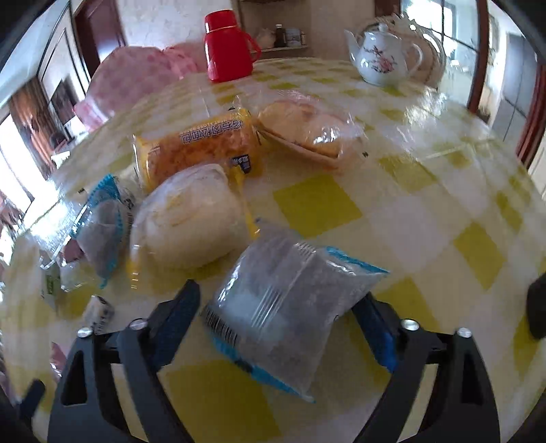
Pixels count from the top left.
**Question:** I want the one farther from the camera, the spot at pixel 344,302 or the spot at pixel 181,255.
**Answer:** spot at pixel 181,255

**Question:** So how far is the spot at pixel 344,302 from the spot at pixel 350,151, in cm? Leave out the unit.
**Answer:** 11.2

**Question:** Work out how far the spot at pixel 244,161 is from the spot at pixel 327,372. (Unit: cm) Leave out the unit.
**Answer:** 16.4

